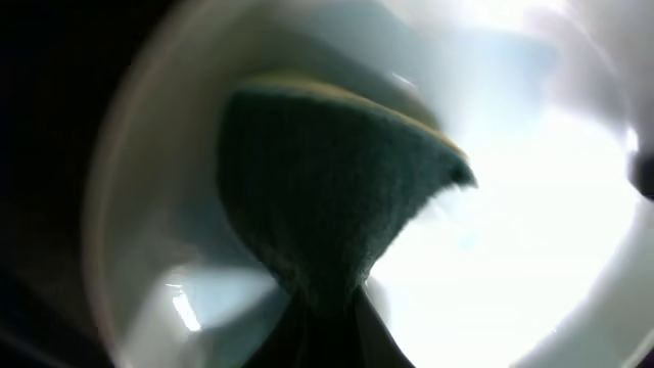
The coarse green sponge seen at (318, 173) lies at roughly 94 millimeters from the camera.
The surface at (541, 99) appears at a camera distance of 101 millimeters.
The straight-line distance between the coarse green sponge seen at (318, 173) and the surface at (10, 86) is 78 millimeters.
